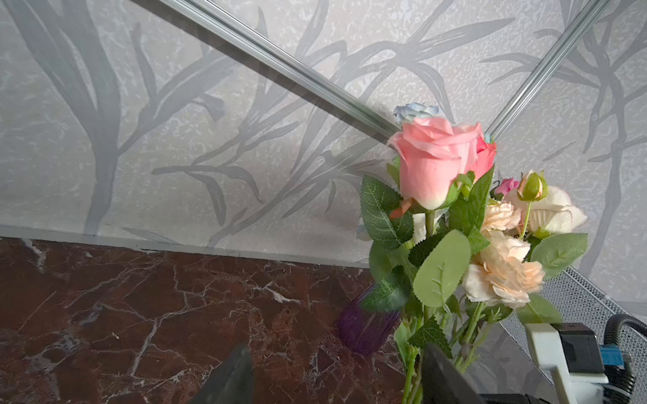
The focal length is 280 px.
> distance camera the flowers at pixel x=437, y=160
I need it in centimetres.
18.0
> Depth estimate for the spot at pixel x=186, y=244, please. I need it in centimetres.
60.6
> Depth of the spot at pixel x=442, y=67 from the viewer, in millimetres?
616
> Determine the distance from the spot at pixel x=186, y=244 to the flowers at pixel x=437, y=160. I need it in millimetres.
567
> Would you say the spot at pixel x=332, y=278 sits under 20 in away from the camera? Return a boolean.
false
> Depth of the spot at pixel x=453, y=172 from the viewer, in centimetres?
18.3
